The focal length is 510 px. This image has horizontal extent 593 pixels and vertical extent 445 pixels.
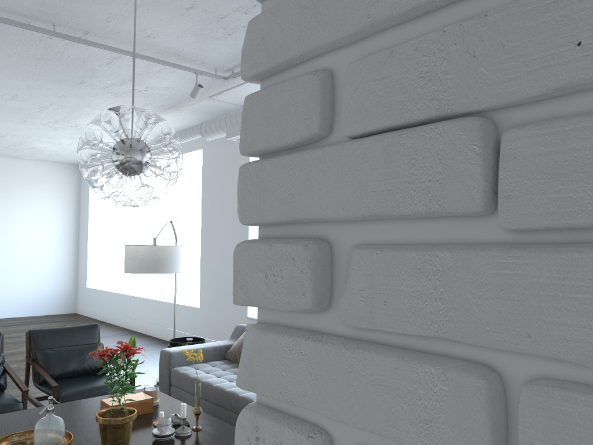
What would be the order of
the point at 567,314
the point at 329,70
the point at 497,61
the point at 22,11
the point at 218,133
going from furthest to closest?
the point at 218,133 → the point at 22,11 → the point at 329,70 → the point at 497,61 → the point at 567,314

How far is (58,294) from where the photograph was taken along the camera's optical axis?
10.9 meters

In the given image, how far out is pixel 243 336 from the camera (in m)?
4.73

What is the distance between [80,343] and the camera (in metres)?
4.86

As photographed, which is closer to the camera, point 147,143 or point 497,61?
point 497,61

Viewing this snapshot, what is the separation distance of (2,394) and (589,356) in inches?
183

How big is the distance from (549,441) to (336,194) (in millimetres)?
214

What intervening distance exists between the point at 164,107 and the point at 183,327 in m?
3.21

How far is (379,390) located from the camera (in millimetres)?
364

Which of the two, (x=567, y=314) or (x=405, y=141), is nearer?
(x=567, y=314)

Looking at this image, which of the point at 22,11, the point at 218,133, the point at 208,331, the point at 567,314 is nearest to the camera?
the point at 567,314

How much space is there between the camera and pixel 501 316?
0.30 meters

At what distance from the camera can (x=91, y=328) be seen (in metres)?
4.97

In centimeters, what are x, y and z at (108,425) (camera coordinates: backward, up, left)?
(-263, -104, 96)

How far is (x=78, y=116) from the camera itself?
7.01 meters

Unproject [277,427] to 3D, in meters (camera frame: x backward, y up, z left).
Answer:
(-0.45, -0.18, 0.02)

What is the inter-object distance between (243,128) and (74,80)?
5.70 m

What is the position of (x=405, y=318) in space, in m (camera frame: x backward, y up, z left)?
(-0.36, -0.07, -0.08)

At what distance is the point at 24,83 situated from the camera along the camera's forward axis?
5604 millimetres

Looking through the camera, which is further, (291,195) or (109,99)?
(109,99)

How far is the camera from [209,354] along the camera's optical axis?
15.6 ft

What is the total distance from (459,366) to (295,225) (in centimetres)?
20

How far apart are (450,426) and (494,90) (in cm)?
21
